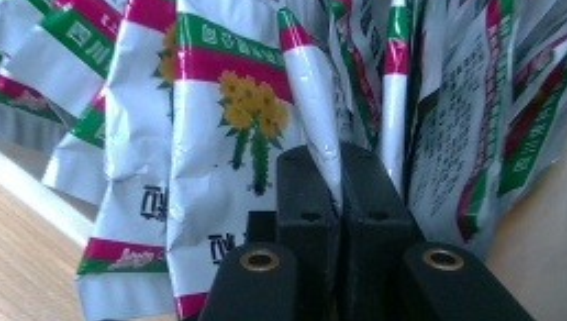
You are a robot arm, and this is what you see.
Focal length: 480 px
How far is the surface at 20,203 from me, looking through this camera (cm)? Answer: It's 16.6 cm away.
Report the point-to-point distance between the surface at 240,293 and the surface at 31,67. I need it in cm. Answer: Just about 6.0 cm.
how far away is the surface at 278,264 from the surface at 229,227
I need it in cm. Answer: Roughly 1.6 cm.
